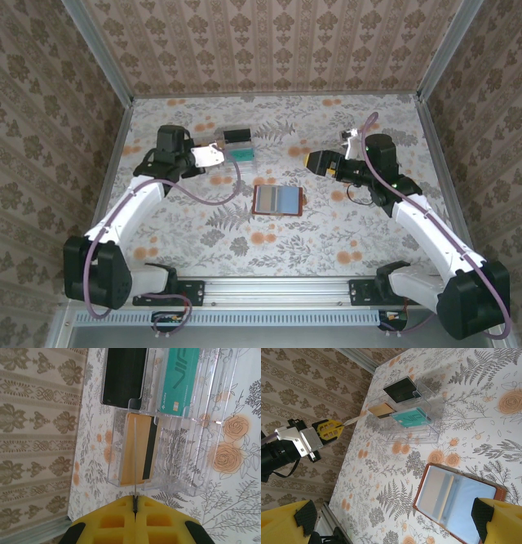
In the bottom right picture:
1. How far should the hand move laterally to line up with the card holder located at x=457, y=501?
Something like 112 mm to the right.
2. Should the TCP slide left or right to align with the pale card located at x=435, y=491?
Right!
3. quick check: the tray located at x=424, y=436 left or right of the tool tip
Right, as far as I can tell.
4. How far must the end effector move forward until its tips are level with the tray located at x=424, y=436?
The tray located at x=424, y=436: 301 mm.
